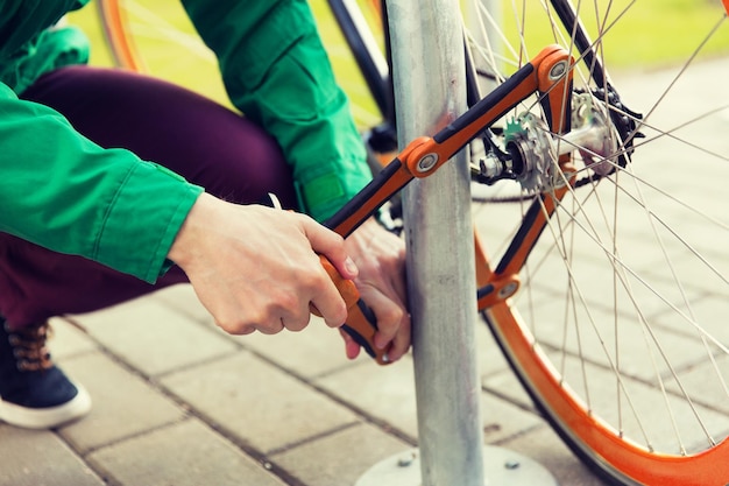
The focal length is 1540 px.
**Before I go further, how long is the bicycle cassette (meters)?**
0.07

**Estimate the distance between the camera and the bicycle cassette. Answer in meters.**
1.25

